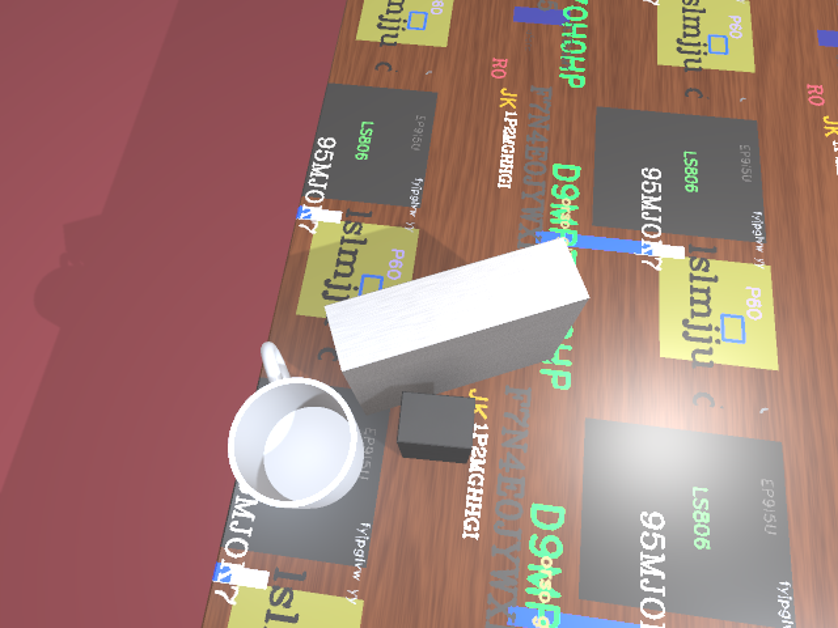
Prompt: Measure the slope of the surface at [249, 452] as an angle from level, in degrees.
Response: 88

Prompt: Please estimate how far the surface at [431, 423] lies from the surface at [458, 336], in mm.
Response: 69

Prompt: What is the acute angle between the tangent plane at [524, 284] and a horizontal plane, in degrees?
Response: 0

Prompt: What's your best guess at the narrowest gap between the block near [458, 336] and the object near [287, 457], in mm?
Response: 8

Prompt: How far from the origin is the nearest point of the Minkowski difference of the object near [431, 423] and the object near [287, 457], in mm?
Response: 27

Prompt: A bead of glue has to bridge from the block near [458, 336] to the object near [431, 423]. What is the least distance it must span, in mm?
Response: 9

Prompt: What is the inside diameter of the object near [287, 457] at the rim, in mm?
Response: 78

